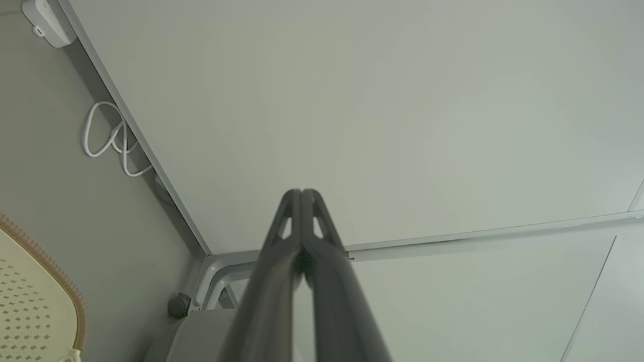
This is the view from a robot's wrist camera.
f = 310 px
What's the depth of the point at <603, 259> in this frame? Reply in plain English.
88.7 cm or so.
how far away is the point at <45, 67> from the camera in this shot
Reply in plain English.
54.3 cm.
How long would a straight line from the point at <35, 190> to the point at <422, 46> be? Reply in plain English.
Around 74.1 cm.
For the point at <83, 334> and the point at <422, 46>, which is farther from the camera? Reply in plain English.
The point at <422, 46> is further.
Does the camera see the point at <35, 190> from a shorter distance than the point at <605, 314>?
Yes.
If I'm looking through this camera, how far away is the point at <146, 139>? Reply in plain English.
Estimated at 69.0 cm.
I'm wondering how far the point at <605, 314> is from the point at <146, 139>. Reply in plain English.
It's about 151.6 cm.
